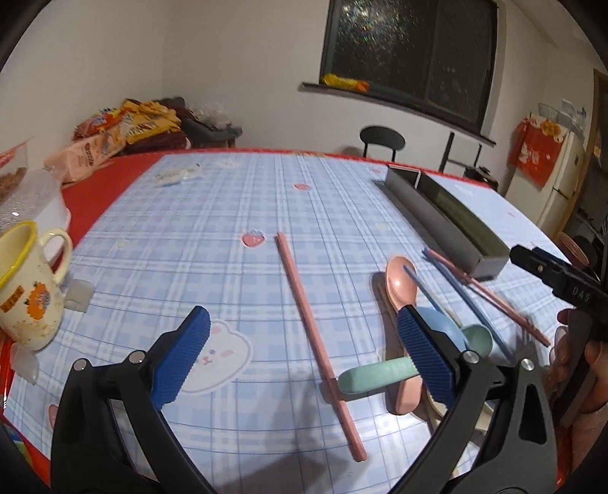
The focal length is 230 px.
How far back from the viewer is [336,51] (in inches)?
39.16

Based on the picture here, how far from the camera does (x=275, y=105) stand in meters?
1.074

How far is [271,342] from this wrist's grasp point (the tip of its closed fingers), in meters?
0.052

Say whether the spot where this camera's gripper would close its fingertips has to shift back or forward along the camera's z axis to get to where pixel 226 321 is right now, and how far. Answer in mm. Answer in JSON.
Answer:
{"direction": "forward", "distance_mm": 37}

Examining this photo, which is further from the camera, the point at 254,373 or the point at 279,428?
the point at 254,373

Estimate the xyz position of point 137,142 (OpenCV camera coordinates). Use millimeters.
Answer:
(-502, -305, 525)

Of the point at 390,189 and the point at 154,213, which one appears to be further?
the point at 390,189

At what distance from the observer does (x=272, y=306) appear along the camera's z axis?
18.6 cm

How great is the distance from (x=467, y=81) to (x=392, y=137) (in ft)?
3.458

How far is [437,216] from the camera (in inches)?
11.41

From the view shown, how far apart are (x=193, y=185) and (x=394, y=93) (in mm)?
1416

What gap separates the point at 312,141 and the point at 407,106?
2.097ft

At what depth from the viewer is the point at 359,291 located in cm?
21.0

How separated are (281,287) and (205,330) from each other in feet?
0.356

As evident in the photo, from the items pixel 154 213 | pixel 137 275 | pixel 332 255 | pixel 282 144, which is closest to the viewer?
pixel 137 275

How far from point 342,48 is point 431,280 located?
138.7 centimetres

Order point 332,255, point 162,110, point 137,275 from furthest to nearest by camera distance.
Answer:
point 162,110 → point 332,255 → point 137,275

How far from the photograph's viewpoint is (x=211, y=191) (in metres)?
0.333

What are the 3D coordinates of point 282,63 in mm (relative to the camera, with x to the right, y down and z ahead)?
(-111, -925, 939)

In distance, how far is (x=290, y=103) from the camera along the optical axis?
108.2 cm

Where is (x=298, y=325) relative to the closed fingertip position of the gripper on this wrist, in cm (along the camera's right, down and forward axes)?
(-0.4, 2.8, 4.4)

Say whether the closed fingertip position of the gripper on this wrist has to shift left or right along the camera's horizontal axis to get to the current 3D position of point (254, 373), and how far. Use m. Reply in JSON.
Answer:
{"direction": "left", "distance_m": 0.033}

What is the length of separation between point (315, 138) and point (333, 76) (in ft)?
1.241

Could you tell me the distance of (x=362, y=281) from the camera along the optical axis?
220mm

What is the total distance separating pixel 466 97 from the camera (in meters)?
1.212

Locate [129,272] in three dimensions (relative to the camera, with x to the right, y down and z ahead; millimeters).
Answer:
(-174, 28, 185)

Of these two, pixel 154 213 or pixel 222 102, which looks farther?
pixel 222 102
